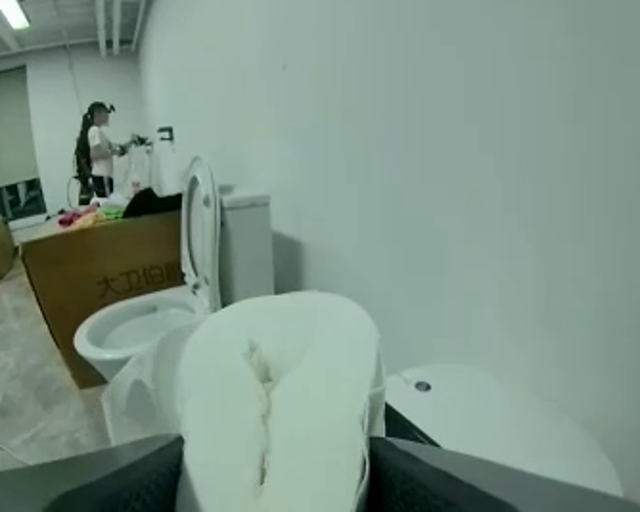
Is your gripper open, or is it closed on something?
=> It is closed on a soft white roll.
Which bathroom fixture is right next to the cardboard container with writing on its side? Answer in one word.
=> Toilet
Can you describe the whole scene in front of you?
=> You are holding a soft white roll in a room with pale walls. Behind it are a white toilet with its lid up and a cardboard box with colourful and dark fabric on top. In the background, a person wearing a cap and a backpack stands near the wall.
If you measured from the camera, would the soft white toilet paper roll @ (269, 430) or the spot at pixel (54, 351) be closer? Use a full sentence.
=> Of the soft white toilet paper roll @ (269, 430) and the spot at pixel (54, 351), the camera is closer to the soft white toilet paper roll @ (269, 430).
